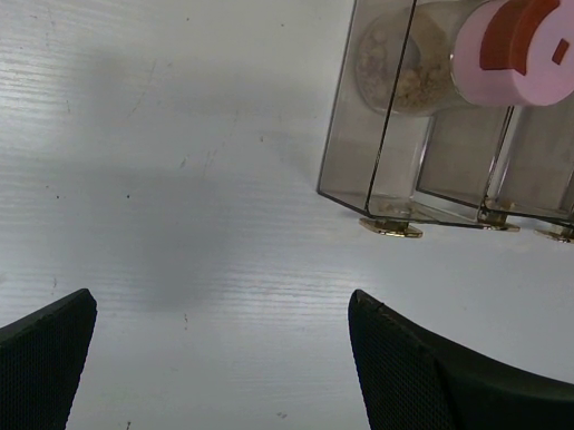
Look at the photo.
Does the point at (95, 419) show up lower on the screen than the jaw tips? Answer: yes
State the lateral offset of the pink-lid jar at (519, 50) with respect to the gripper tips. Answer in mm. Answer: right 122 mm
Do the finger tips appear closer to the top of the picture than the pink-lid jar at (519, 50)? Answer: no
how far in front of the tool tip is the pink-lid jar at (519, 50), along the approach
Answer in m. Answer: 0.095 m
